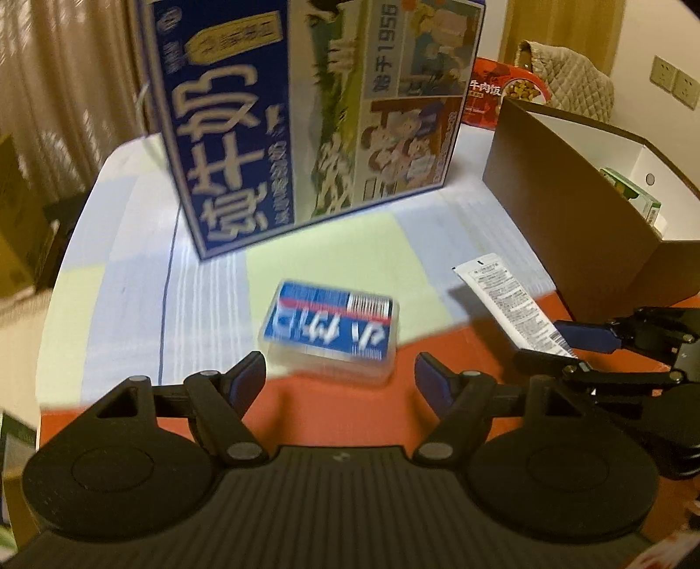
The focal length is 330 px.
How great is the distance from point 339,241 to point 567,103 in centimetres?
70.0

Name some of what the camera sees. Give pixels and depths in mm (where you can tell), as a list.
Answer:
- orange mat (350, 412): 195 mm
- blue label (330, 333): 194 mm
- green packet (630, 197)

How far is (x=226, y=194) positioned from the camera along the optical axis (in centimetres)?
23.3

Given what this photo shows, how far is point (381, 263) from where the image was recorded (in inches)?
10.92

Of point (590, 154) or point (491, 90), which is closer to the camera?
point (590, 154)

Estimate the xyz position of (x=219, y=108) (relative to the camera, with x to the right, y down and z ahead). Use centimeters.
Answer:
(-7.9, -11.0, 18.1)

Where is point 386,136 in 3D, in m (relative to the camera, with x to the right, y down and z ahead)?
(0.040, -0.125, 0.266)

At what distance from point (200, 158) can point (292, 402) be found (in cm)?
17.5

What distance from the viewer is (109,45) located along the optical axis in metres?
0.744

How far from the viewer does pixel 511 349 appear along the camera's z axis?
0.226 metres

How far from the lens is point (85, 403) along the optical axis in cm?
17.5

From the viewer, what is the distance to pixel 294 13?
0.154 m

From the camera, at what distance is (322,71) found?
195 mm

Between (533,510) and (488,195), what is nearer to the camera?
(533,510)

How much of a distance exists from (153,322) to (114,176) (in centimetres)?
28.4

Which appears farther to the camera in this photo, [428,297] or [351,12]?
[428,297]

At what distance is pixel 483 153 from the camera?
1.414 ft

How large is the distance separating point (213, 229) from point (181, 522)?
23.9 centimetres
